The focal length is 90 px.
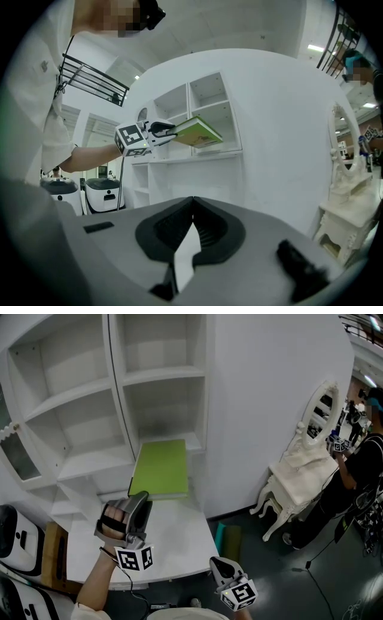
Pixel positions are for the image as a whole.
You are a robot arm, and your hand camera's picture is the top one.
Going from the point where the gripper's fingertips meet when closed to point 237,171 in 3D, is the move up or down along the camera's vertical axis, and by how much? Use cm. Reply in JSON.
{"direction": "down", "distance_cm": 9.3}

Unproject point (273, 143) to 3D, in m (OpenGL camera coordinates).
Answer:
(0.596, 0.065, -0.534)

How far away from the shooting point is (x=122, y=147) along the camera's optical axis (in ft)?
0.645

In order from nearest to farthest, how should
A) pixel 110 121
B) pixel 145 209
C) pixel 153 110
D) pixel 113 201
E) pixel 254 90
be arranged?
pixel 145 209, pixel 254 90, pixel 153 110, pixel 113 201, pixel 110 121

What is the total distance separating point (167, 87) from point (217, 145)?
1.181 meters

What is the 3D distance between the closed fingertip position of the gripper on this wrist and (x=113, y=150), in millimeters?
281

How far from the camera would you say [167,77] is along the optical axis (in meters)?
1.216

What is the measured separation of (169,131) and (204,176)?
530mm

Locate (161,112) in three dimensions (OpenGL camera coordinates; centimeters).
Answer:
(-34.4, 44.6, -93.3)

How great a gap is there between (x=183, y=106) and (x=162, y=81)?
86.0 cm

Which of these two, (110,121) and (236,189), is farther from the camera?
(110,121)

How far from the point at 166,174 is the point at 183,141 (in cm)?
59.9

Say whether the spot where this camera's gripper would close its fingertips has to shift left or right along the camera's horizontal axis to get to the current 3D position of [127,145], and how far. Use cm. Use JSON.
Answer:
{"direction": "left", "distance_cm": 15.0}

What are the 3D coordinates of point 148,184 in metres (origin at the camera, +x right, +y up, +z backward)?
(-0.509, -0.369, -0.956)

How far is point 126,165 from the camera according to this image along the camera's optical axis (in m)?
1.347

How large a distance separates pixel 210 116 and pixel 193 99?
0.203 metres

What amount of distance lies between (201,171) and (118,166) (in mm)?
1725

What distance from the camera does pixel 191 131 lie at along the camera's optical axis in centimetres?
32.8

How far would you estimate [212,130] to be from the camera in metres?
0.369

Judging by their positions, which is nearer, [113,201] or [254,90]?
[254,90]

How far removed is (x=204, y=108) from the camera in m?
0.570

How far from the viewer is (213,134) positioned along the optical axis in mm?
372

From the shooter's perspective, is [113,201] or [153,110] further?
[113,201]

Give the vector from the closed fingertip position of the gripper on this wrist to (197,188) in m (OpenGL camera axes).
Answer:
(0.051, -0.265, -0.658)

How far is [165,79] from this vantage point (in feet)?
4.096

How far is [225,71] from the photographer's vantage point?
76.6 centimetres

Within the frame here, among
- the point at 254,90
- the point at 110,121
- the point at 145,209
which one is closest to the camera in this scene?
the point at 145,209
